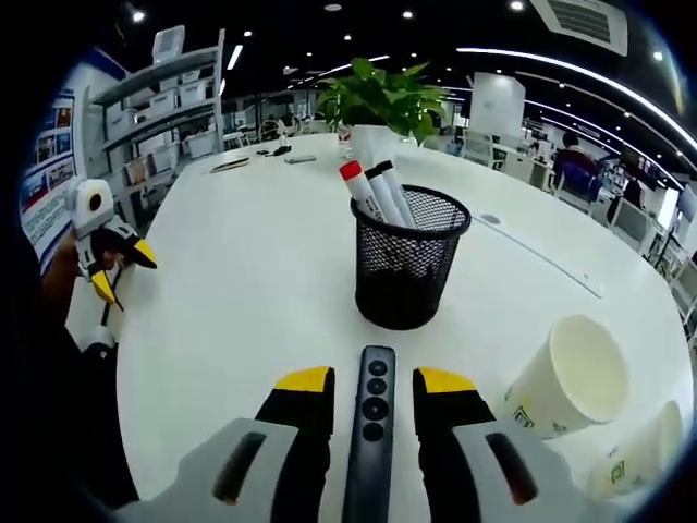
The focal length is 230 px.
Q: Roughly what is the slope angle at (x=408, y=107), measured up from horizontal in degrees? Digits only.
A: 89
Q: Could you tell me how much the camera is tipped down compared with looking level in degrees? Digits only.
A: 37
